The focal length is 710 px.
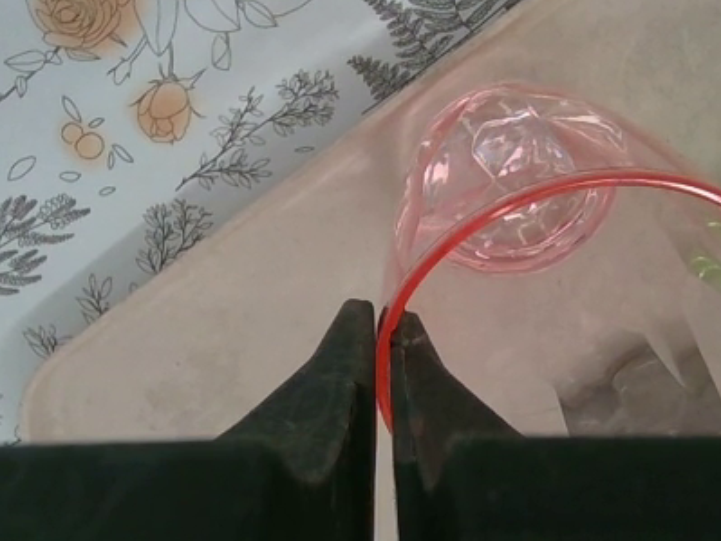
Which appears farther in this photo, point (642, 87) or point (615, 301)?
point (615, 301)

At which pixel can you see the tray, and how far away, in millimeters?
(221,339), 235 millimeters

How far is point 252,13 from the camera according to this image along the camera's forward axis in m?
0.20

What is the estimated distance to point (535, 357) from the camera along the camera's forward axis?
242 millimetres

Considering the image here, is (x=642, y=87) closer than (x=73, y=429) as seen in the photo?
Yes

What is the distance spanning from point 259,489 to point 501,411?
0.23 m

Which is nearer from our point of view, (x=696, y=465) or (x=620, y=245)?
(x=696, y=465)

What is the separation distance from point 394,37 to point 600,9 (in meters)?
0.06

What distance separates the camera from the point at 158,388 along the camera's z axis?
0.786 ft

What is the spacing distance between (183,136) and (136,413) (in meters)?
0.10

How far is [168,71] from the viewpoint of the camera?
20.9 cm

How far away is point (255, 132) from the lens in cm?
21.5

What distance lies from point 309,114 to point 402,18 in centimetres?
3.9

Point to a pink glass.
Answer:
[582, 284]

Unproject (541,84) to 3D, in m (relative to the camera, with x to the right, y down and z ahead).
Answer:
(0.054, -0.056, 0.208)

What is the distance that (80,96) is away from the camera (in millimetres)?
212

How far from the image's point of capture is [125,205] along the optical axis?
0.734 ft

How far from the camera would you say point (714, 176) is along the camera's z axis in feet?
0.72

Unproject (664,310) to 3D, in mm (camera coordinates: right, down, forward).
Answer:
(99, 13, 230)
